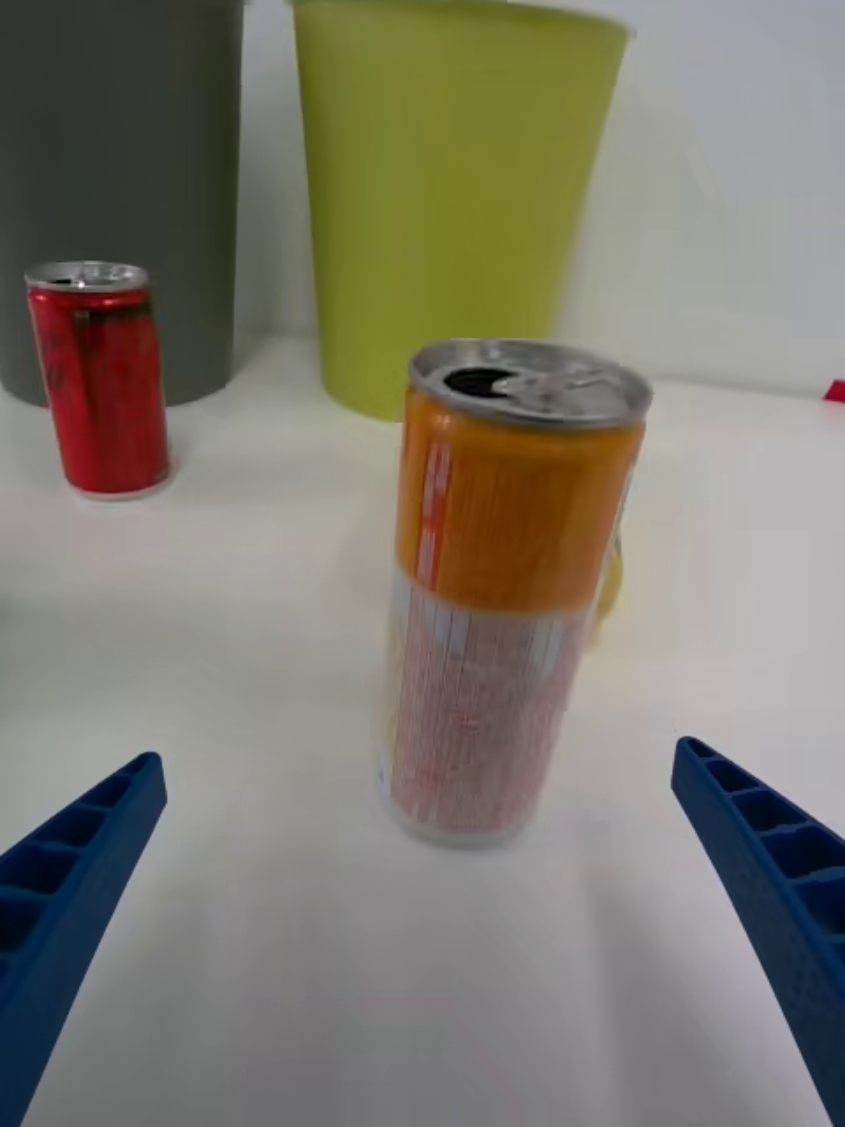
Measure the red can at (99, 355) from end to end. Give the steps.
True span: about 11.1 cm
Endpoints: (83, 261), (123, 494)
Span in pixels = sqrt((123 - 83)^2 + (494 - 261)^2) = 236 px
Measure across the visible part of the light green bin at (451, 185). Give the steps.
True span: about 17.0 cm
Endpoints: (310, 210), (581, 210)
Span in pixels = 581 - 310 = 271 px
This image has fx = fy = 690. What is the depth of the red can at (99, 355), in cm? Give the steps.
Distance = focal length * true span / span in pixels = 690 * 11.1 / 236 = 32.5 cm
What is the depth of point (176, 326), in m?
0.432
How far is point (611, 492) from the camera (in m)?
0.145
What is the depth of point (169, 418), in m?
0.444
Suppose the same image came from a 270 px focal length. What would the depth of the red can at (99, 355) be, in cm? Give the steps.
Distance = focal length * true span / span in pixels = 270 * 11.1 / 236 = 12.7 cm
